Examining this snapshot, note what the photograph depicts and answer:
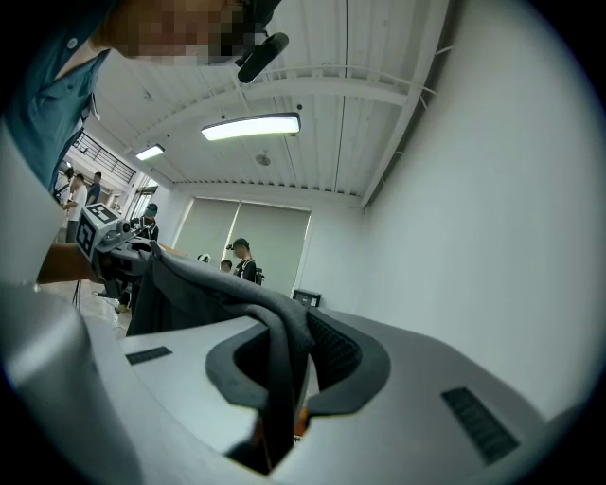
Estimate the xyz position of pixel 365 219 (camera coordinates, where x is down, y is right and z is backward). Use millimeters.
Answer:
(-380, 1167, -2516)

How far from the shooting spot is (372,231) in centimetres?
215.7

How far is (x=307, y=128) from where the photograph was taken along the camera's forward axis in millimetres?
1431

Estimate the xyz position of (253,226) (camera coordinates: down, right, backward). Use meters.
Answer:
(-0.271, -1.067, -2.917)

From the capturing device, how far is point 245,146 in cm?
186.0

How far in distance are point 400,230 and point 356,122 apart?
122.3 centimetres

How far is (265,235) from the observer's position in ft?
9.263

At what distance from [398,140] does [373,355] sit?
170.9 centimetres

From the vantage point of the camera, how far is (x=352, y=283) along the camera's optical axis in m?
2.235

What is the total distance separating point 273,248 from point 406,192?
2.314 m

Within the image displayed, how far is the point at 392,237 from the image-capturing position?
1388 mm

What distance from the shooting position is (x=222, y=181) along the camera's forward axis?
9.827 feet

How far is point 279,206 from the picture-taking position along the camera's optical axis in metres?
2.889

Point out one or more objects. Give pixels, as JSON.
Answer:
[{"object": "cloth", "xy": [276, 332]}]

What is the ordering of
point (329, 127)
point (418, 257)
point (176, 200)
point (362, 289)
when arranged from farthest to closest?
point (176, 200) > point (362, 289) > point (329, 127) > point (418, 257)

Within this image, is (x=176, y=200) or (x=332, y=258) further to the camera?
(x=176, y=200)

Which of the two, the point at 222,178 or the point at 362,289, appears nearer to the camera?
the point at 362,289

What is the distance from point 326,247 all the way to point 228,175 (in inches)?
100.86
